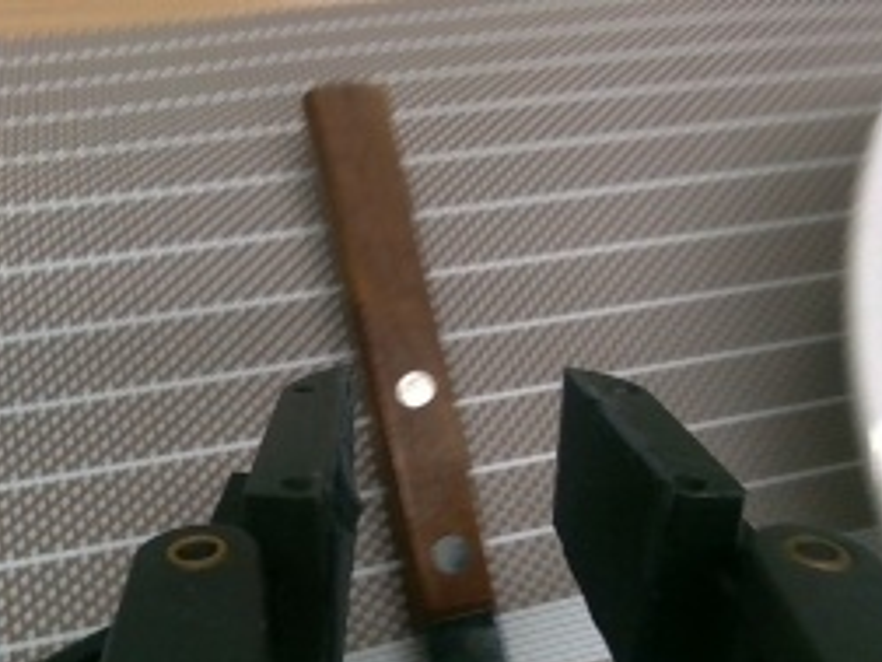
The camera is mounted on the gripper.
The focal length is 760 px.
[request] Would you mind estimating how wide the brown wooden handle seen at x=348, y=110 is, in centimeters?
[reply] 1.3 cm.
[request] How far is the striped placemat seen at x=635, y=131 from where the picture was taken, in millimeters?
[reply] 164 mm.
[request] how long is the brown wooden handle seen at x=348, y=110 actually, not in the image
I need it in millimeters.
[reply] 99 mm.
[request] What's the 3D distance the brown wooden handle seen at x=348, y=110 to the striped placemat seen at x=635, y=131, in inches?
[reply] 2.5 in.
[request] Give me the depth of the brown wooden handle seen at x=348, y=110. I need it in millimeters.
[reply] 144 mm.
